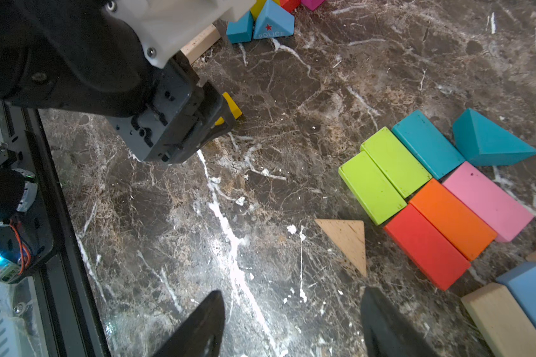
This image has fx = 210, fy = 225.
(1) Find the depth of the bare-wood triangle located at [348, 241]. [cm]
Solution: 17.3 centimetres
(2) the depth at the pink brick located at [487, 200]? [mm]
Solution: 174 millimetres
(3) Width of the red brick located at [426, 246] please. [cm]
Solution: 3.1 centimetres
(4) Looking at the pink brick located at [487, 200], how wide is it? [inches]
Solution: 1.1 inches
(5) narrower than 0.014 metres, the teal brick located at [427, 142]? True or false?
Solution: false
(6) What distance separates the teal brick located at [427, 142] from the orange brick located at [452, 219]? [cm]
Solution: 6.5 centimetres
